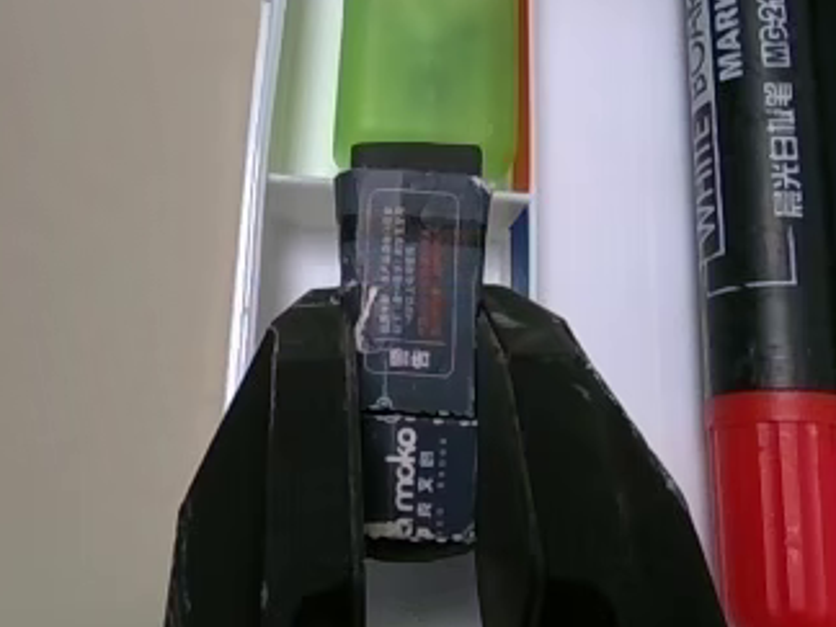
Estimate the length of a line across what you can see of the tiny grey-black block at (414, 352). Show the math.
Real size ≈ 4.2 cm
Endpoints: (414, 145), (414, 550)
Size in the image = 550 - 145 = 405 px
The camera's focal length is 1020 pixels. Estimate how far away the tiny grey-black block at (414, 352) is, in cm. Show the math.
Depth = focal length * real size / size in the image = 1020 * 4.2 / 405 = 10.6 cm
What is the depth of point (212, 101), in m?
0.153
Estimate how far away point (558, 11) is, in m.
0.155
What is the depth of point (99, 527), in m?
0.134
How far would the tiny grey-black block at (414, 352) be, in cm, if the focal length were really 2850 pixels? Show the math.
Depth = focal length * real size / size in the image = 2850 * 4.2 / 405 = 29.6 cm
